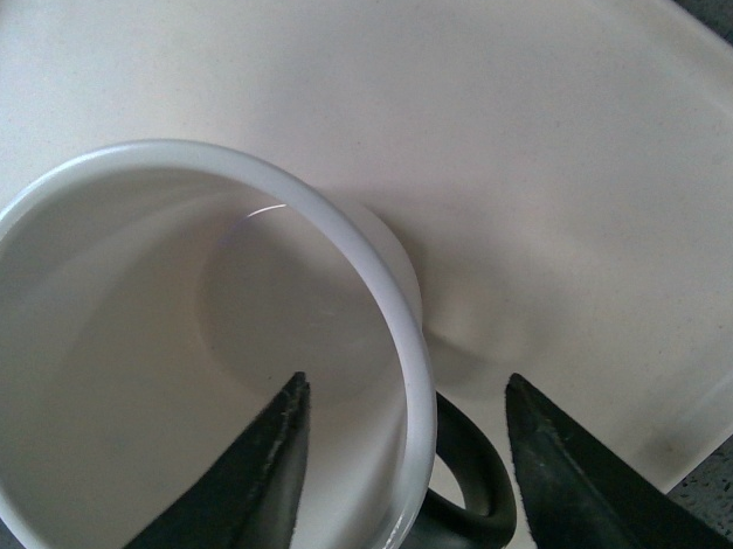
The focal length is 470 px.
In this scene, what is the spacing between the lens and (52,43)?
161 millimetres

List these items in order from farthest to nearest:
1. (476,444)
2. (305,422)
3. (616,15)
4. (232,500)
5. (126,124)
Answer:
(126,124), (616,15), (476,444), (305,422), (232,500)

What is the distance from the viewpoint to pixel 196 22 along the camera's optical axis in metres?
0.155

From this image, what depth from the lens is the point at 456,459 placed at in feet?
0.383

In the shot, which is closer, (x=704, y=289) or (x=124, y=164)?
(x=124, y=164)

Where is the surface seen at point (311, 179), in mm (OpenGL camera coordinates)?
(-18, 32, -156)

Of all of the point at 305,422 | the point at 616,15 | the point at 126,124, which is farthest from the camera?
the point at 126,124

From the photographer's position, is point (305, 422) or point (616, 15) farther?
point (616, 15)

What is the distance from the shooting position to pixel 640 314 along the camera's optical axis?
149mm

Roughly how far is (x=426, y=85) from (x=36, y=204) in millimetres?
114

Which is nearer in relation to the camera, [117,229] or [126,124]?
[117,229]

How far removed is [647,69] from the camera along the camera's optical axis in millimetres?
141

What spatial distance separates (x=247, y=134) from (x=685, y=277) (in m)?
0.149

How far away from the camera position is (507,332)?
0.154 meters

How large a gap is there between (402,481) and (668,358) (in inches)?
4.55

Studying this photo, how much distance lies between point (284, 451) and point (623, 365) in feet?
0.402

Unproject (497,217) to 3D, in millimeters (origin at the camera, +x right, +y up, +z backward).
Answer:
(42, 18, -151)

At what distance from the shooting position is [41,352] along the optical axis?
10.2 centimetres

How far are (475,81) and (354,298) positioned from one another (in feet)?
0.262

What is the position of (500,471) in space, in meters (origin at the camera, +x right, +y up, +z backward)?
(0.033, -0.048, -0.111)

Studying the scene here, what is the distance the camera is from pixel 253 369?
0.162 meters

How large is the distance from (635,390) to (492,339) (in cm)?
5.0

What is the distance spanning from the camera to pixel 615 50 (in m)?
0.141
